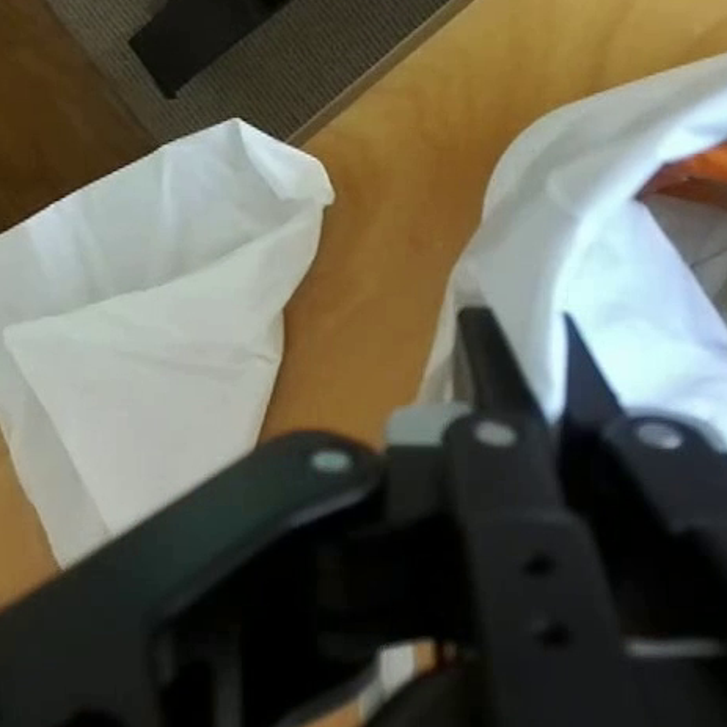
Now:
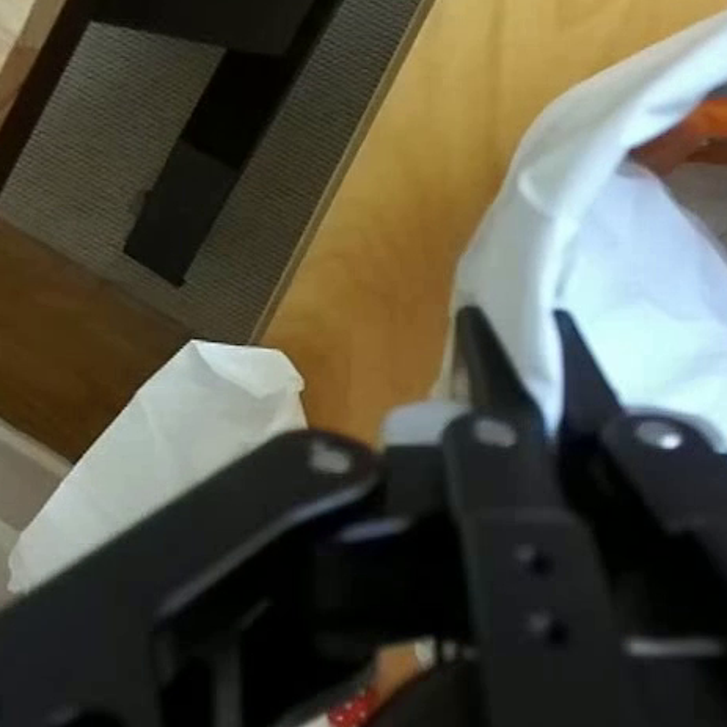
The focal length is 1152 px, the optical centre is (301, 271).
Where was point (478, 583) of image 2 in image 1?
on the gripper
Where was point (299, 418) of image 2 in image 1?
[314, 231]
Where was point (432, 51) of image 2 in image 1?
out of view
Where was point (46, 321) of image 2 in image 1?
[21, 82]
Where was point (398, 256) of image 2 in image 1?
[469, 117]
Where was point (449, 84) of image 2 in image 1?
out of view
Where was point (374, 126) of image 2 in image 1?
out of view
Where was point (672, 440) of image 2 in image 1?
on the gripper
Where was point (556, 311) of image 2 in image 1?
moved
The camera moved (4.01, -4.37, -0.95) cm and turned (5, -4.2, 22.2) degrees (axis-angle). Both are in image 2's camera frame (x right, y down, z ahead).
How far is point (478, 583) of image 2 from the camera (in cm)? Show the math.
Same point in image 1: it moves with the camera, so can't triangulate
Depth by eye ≈ 9.5 cm
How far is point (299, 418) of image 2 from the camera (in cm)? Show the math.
Same point in image 1: (314, 231)
Lens distortion: small
Without the rotation = (314, 231) rotated by (-5, 4.2, -22.2) degrees = (400, 311)
Disparity in y = 311 − 418 = -107 px
Pixels from centre = 311 − 271 = 40 px
Depth = (focal length × move down − pixels from centre × move ahead) ÷ disparity = (1152 × (-4.37) − 40 × (-0.95)) ÷ (-107) = (-5034.24 − (-38)) ÷ (-107) = -4996.24 ÷ (-107) = 46.7 cm
